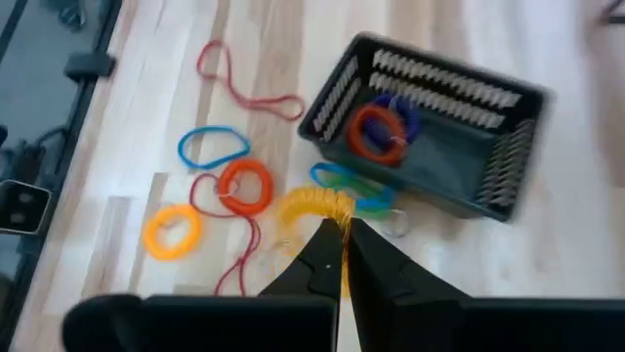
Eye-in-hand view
pixel <176, 56> behind pixel <36, 200> (depth): 5.7 cm
pixel <56, 159> depth beyond pixel <423, 71>: 6.4 cm
pixel <273, 137> depth value: 30.1 cm
range pixel <176, 56> to pixel <56, 159>: 16.4 cm
pixel <325, 68> depth (from camera): 31.7 cm
pixel <120, 191> depth: 30.7 cm
